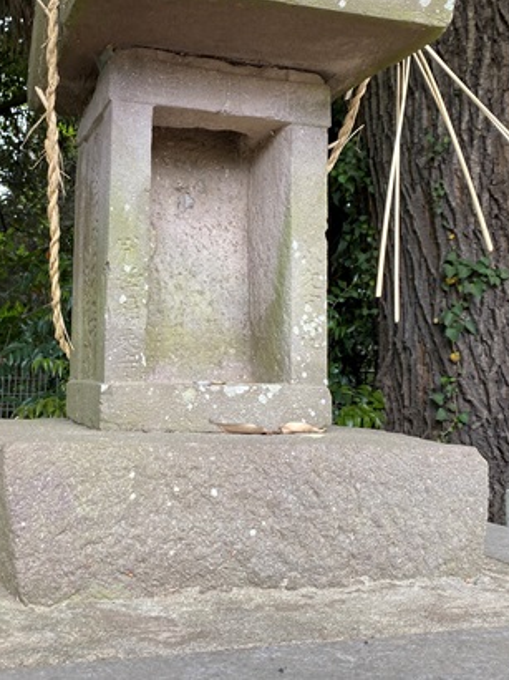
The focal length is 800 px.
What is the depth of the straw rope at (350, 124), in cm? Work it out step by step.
Edge pixels: (365, 79), (328, 171)
Actual size ≈ 27.5 cm
Size in pixels = sqrt((365 - 328)^2 + (171 - 79)^2) = 99 px
Depth = focal length * actual size / size in pixels = 800 * 27.5 / 99 = 222.2 cm
